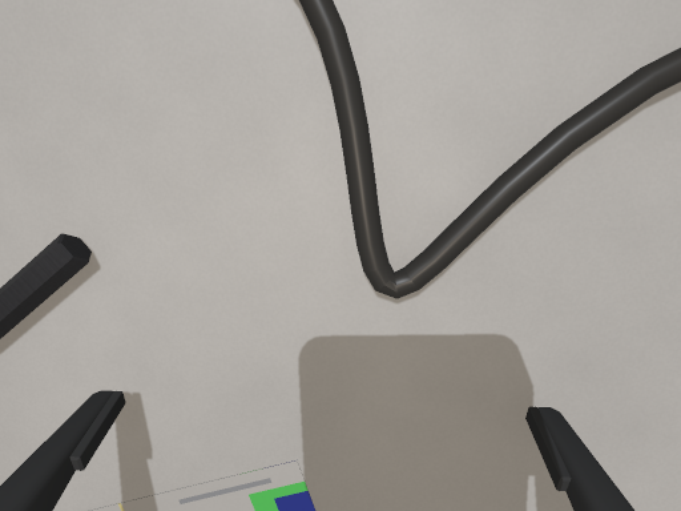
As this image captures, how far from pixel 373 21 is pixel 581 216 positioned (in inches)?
2.43

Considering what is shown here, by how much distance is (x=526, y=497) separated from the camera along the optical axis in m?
0.114

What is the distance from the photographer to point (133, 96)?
9.8 cm

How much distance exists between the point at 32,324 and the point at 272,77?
0.085m

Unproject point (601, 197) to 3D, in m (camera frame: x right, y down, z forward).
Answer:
(0.057, -0.013, 0.097)

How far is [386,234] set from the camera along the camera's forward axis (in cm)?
10.1

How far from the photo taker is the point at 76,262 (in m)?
0.100

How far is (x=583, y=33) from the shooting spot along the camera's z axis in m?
0.090

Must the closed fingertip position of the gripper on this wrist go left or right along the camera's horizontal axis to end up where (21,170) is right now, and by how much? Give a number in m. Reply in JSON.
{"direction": "left", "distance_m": 0.070}

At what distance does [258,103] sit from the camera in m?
0.097

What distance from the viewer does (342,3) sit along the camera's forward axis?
0.300 ft

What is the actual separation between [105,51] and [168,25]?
0.015 meters

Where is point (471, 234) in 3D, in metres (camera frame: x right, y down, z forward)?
(0.028, -0.004, 0.094)

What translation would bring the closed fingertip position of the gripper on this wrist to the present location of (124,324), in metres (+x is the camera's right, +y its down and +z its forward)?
(-0.049, -0.019, 0.004)

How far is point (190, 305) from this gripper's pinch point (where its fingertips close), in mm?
40

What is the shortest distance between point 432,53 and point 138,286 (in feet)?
0.281

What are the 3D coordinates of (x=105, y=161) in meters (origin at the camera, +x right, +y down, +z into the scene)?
(-0.054, -0.021, 0.101)

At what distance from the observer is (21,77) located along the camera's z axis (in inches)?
3.86

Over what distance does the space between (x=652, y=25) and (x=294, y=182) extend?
0.263 ft

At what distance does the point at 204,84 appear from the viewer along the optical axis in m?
0.096

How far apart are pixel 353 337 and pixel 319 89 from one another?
0.057 m
